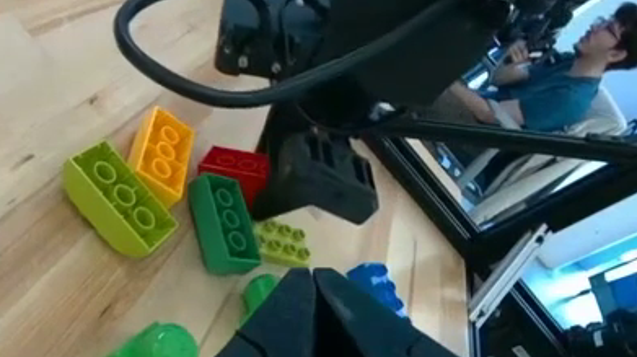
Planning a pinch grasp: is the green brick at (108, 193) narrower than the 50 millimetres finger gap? yes
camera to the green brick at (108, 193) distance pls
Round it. 28 centimetres
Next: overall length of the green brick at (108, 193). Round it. 6 centimetres
